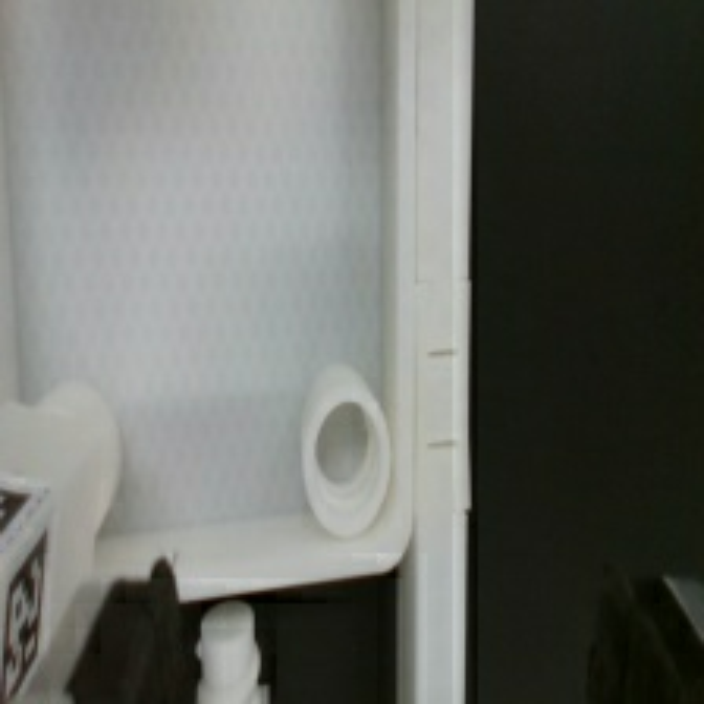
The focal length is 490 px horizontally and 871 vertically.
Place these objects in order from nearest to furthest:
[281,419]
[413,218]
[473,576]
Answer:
[413,218], [281,419], [473,576]

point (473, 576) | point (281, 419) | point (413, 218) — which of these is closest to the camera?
point (413, 218)

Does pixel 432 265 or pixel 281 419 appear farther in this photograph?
pixel 281 419

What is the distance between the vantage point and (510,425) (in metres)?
0.225

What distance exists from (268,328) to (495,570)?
0.121 m

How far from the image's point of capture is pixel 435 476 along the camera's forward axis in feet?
0.624

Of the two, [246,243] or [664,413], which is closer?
[246,243]

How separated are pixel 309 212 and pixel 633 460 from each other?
0.545ft

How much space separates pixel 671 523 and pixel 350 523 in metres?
0.166

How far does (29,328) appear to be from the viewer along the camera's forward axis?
18.5cm

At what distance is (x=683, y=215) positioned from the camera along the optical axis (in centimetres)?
22.8

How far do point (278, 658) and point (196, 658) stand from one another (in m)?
0.034

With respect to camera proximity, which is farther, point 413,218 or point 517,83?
point 517,83

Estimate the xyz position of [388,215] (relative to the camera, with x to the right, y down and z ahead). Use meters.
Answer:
(0.012, -0.029, 0.193)

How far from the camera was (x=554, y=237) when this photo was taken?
0.219 m

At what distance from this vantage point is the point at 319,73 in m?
0.195

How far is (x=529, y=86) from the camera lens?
0.693ft

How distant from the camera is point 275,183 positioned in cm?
19.6

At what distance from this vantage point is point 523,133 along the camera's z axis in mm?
213

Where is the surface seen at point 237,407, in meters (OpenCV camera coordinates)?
(-0.048, 0.014, 0.201)

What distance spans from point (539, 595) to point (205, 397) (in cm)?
16.0

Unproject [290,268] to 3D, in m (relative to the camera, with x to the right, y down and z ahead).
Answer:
(-0.027, -0.018, 0.199)
